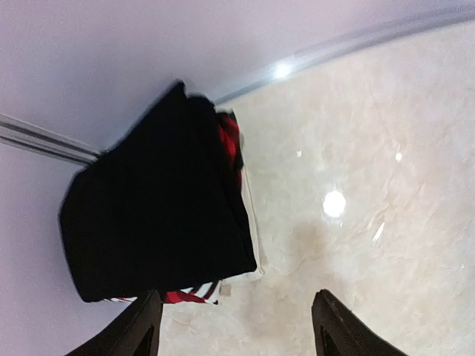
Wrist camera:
how much further does the gripper need to advance to be level with the black T-shirt @ (156, 223)
A) 0.296 m B) 0.155 m
Answer: B
How far do the fingertips need to slide left or right to match up with the black T-shirt @ (156, 223)?
A) right: 0.088 m B) left: 0.088 m
Answer: B
